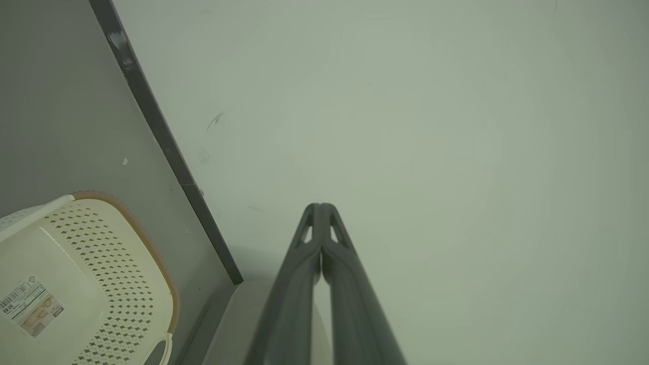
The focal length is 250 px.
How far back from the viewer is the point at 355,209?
2.051 feet

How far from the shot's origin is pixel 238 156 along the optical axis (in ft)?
1.913

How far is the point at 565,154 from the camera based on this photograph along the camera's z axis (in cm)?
49.0

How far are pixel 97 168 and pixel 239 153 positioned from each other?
0.264 meters

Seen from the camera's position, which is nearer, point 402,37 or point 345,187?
point 402,37

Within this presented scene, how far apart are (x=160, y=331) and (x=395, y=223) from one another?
53.0 cm

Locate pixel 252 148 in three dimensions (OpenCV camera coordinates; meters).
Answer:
(-0.165, -0.060, 0.568)

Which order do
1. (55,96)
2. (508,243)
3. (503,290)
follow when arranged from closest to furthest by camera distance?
(55,96) → (508,243) → (503,290)

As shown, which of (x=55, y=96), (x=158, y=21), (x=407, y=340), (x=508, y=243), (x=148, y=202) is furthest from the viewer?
(x=407, y=340)

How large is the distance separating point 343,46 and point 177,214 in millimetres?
554

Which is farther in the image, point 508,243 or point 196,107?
point 508,243

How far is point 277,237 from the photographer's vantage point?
0.703 metres

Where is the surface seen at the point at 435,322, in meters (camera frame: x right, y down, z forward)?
(0.381, 0.507, 0.821)

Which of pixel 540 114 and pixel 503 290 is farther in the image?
pixel 503 290

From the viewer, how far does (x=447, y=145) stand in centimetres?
51.5

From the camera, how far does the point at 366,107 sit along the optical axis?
49.6cm

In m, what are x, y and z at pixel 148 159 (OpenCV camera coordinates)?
(-0.398, -0.033, 0.548)

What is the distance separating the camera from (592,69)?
1.337ft

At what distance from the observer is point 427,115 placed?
49.1 centimetres

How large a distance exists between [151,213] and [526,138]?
0.814 meters

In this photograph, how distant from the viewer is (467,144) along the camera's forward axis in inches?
20.01

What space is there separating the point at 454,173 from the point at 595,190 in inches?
12.83

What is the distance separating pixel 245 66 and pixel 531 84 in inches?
21.22
